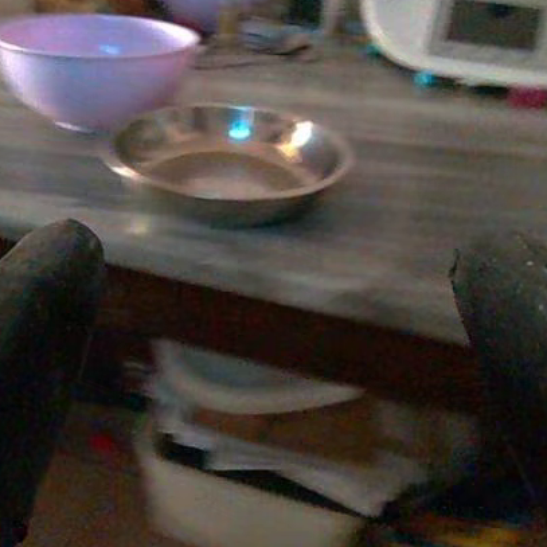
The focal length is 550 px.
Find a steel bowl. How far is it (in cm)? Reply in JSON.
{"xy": [227, 165], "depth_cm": 34.6}
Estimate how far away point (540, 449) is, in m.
0.072
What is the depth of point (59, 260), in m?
0.082
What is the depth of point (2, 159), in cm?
36.3
